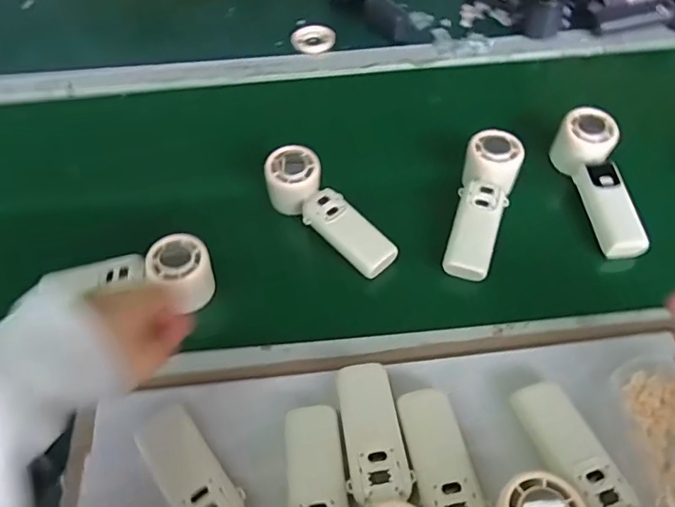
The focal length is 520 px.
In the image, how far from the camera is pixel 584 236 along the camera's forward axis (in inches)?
21.98

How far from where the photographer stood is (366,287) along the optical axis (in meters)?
0.552

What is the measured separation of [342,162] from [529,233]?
0.222 m

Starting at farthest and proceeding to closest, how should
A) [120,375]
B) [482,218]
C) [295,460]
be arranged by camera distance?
1. [482,218]
2. [295,460]
3. [120,375]

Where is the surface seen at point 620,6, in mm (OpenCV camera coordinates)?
(406, -354, 748)

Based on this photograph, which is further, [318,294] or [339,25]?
[339,25]

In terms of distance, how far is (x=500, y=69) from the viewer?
713mm

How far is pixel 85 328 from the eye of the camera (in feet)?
0.973

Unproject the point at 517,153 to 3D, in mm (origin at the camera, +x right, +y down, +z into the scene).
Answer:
(188, -105, 546)

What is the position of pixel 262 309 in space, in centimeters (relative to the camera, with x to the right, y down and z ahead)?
(-7.9, 5.9, 55.1)

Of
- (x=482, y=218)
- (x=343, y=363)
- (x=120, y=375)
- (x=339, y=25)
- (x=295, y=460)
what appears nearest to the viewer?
(x=120, y=375)

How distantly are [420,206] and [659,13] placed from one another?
0.457 m

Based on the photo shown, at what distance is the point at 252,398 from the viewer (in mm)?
432

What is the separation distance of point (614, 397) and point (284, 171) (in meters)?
0.361

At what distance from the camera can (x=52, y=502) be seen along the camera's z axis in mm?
401

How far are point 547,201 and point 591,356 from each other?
214mm

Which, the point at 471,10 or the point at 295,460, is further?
the point at 471,10

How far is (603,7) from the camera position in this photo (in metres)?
0.762

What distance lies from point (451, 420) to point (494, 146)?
294 mm

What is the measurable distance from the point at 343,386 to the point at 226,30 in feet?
1.951

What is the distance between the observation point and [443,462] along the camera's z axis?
0.382 meters

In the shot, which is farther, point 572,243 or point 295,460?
point 572,243

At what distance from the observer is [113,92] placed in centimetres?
70.8
